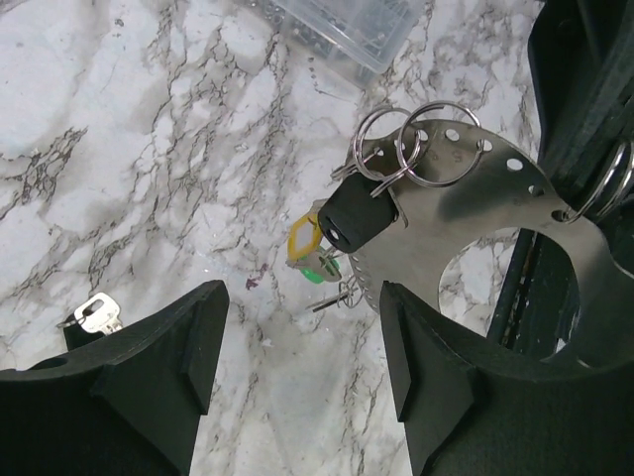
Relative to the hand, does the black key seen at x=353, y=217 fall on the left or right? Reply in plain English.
With the gripper as reference, the black key seen at x=353, y=217 sits to the right.
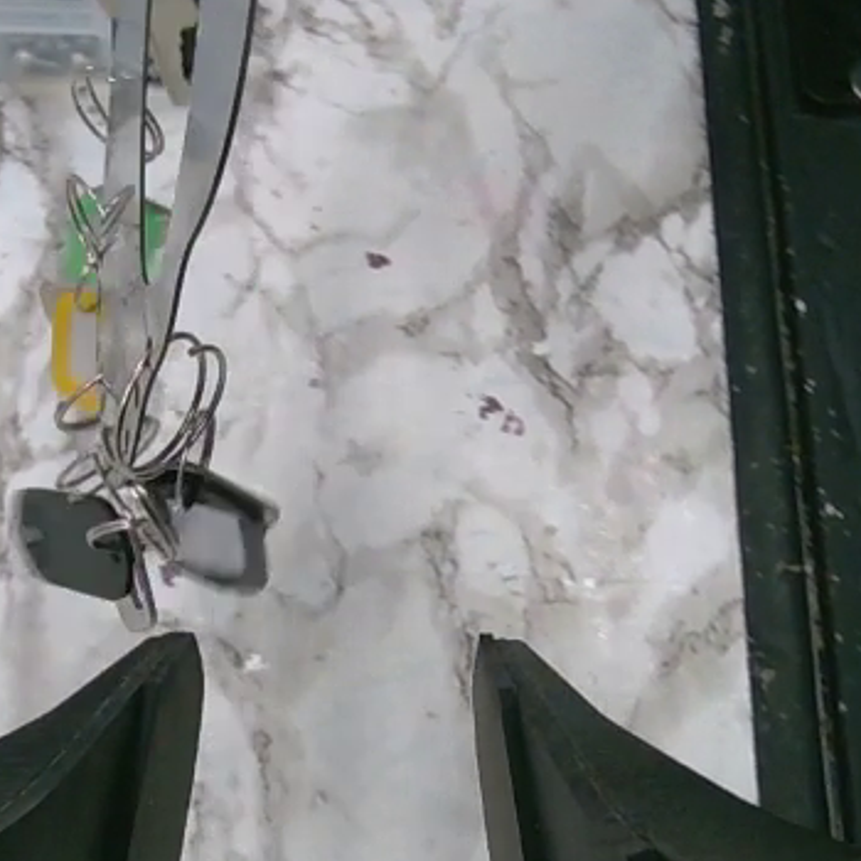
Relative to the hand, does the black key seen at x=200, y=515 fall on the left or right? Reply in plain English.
With the gripper as reference, the black key seen at x=200, y=515 sits to the left.
